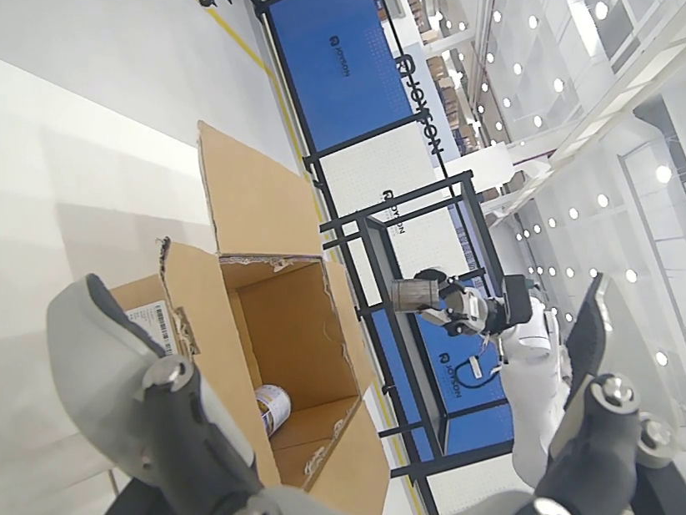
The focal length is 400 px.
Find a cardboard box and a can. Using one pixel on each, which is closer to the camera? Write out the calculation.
Cardboard box: pixel (260, 310), depth ≈ 64.4 cm
Can: pixel (275, 406), depth ≈ 53.7 cm
Depths: 53.7 < 64.4
Closer: can
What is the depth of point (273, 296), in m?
0.643
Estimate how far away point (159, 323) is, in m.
0.318
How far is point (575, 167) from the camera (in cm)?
580.5
